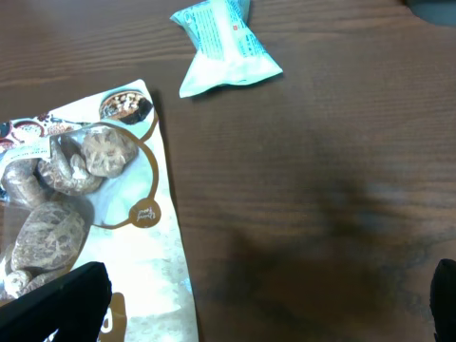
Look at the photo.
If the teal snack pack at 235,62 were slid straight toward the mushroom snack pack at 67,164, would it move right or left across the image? left
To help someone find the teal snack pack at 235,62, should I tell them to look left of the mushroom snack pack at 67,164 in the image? no
